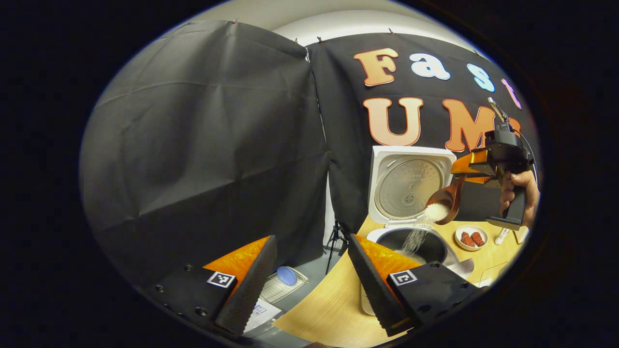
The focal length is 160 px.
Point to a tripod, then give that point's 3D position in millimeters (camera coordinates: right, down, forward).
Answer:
[335, 239], at (243, 678, 1317)

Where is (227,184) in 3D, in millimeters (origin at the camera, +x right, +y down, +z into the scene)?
(-265, 32, 446)

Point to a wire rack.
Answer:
[283, 285]

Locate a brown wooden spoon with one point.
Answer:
(447, 198)

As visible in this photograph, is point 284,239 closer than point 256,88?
No

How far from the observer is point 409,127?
0.66 m

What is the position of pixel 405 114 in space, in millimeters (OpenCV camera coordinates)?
(515, -375, 653)

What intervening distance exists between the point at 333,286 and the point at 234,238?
1.295 feet

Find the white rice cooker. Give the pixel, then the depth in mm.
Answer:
(387, 237), 366 mm

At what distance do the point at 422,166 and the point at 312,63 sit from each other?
115.3cm

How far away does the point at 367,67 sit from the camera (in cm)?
69.1

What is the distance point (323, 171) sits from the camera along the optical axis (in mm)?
1043

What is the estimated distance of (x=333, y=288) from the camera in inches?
12.94

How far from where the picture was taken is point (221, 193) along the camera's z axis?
429 millimetres

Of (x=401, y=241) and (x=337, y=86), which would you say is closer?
(x=401, y=241)

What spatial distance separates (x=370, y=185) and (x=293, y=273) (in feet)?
3.60

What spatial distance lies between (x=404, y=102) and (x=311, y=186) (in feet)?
2.60

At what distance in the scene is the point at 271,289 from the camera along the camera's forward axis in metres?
0.90

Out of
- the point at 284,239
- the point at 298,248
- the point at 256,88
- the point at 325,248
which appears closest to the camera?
the point at 256,88

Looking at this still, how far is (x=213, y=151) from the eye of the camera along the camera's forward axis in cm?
40.0

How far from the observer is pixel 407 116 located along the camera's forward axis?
0.64 meters
